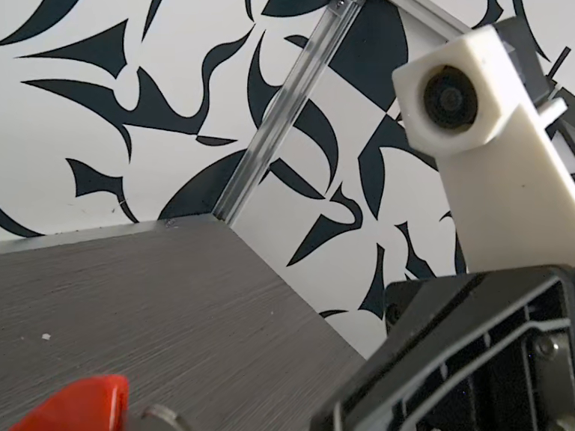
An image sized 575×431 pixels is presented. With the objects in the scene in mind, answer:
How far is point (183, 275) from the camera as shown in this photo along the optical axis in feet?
2.221

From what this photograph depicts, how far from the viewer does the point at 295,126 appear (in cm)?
85.7

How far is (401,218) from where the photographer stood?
2.572 ft

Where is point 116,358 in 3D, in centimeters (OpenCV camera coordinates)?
(-16.2, 12.9, 50.9)

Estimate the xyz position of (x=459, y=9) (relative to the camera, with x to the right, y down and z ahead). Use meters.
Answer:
(0.258, -0.287, 0.717)

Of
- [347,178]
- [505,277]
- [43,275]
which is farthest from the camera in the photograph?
[347,178]

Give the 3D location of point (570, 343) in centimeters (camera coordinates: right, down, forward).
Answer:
(7.7, 3.3, 13.0)

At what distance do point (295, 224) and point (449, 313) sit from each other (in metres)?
0.733

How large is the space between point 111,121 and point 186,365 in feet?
0.898

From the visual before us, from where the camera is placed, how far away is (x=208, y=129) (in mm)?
755

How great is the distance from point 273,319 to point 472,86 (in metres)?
0.594

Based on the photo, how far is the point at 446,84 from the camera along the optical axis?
0.508 ft

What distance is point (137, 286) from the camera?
61.4 centimetres

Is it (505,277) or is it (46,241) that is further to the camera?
(46,241)

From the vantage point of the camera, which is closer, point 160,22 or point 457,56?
point 457,56

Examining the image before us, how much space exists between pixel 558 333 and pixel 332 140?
28.03 inches

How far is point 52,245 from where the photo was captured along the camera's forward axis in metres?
0.597

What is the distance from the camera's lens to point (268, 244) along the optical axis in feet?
2.957

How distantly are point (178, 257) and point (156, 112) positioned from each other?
185 mm

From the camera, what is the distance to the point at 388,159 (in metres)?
0.786

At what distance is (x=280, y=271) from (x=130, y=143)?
0.355m

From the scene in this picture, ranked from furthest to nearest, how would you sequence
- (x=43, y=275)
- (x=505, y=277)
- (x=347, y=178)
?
(x=347, y=178), (x=43, y=275), (x=505, y=277)

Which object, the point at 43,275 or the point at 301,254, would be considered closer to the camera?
the point at 43,275
